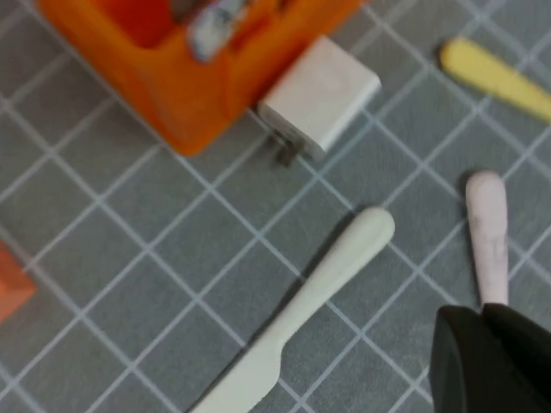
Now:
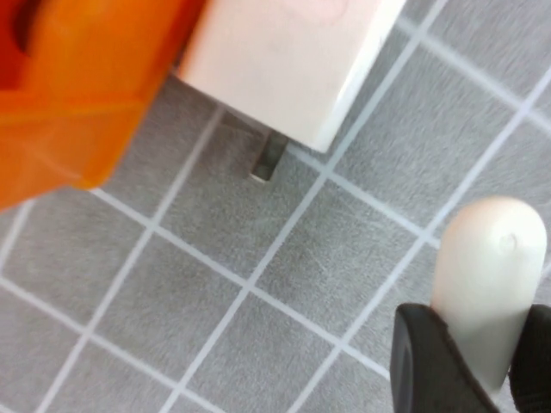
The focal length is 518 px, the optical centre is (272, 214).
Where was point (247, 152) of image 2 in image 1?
[286, 161]
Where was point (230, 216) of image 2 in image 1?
[267, 197]
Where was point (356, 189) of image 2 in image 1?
[345, 195]
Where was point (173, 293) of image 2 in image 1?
[219, 239]
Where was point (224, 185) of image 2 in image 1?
[268, 177]
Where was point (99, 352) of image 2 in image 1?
[156, 272]
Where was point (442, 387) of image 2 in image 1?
on the gripper
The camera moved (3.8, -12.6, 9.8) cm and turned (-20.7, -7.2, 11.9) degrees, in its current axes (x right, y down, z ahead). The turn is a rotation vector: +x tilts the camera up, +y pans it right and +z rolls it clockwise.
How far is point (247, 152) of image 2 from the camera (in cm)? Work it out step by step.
In image 1: (286, 161)
Lens distortion: small
Without the rotation = (286, 161) rotated by (20.7, 7.2, -11.9) degrees = (323, -55)
Disparity in y = -55 - 152 = -207 px
Pixels from centre = -55 - 214 = -269 px
Depth = (focal length × move down - pixels from centre × move ahead) / disparity = (518 × (-12.6) - (-269) × 9.8) / (-207) = (-6526.8 - (-2636.2)) / (-207) = -3890.6 / (-207) = 18.8 cm
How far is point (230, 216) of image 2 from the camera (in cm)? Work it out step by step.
In image 1: (267, 197)
Lens distortion: small
Without the rotation = (267, 197) rotated by (20.7, 7.2, -11.9) degrees = (310, -7)
Disparity in y = -7 - 216 = -223 px
Pixels from centre = -7 - 214 = -221 px
Depth = (focal length × move down - pixels from centre × move ahead) / disparity = (518 × (-12.6) - (-221) × 9.8) / (-223) = (-6526.8 - (-2165.8)) / (-223) = -4361 / (-223) = 19.6 cm
